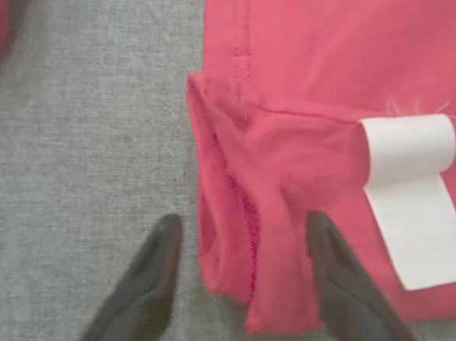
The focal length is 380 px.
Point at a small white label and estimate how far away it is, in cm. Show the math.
Location: (409, 141)
Opposite edges: (402, 117), (431, 286)
Size in the image = sqrt((431 - 402)**2 + (286 - 117)**2) = 171 px
True size ~ 5.3 cm
Depth = focal length * true size / size in the image = 380 * 5.3 / 171 = 11.8 cm
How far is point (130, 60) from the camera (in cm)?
13.6
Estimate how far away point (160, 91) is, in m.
0.133
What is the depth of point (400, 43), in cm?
14.5
